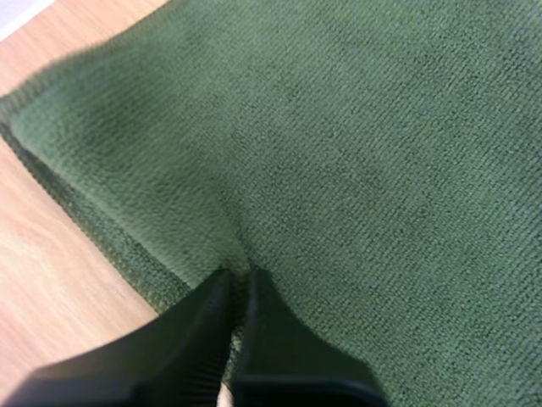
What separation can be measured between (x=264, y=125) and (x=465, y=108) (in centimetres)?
8.2

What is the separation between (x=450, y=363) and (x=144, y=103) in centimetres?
15.6

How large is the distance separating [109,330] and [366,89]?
141 mm

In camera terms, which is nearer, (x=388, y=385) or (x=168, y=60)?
(x=388, y=385)

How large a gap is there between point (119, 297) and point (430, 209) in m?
0.127

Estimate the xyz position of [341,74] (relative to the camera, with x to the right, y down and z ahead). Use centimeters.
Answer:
(2.7, -5.3, 13.5)

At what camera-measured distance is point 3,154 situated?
13.7 centimetres

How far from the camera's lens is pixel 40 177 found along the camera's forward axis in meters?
0.131

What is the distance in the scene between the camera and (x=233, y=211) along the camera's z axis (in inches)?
5.12

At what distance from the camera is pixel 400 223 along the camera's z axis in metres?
0.125

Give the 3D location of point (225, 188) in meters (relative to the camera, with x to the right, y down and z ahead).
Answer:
(-0.021, -0.005, 0.132)

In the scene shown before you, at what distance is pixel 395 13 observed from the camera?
137mm

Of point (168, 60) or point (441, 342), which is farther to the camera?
point (168, 60)

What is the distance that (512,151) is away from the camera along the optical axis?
0.129m

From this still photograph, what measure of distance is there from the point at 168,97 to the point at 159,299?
0.082 meters

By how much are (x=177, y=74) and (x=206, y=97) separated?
1.6cm

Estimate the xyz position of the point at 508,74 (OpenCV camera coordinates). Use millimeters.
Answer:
(94, -52, 133)

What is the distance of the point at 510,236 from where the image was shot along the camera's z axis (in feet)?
0.405

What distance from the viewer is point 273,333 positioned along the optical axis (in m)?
0.072

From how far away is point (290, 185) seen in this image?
129 mm
